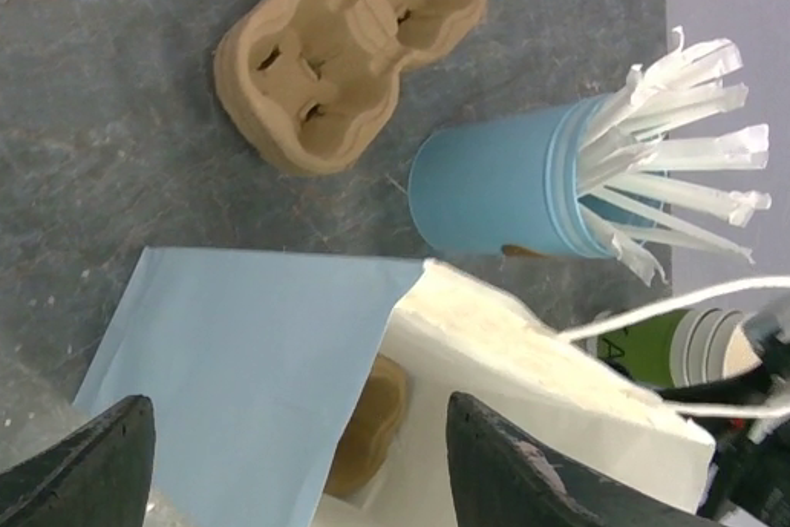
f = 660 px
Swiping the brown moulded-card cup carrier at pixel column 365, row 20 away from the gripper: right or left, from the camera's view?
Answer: right
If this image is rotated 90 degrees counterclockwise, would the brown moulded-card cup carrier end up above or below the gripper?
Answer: above
